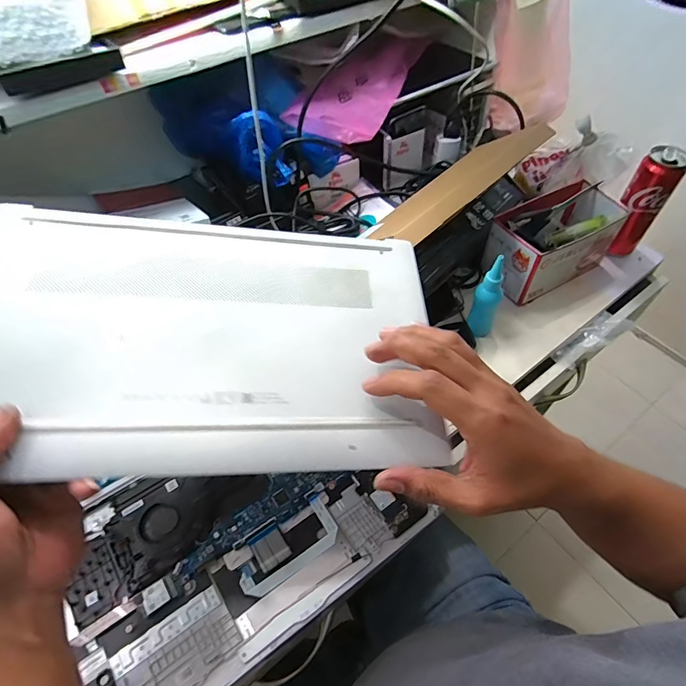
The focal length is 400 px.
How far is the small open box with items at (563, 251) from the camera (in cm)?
59.4
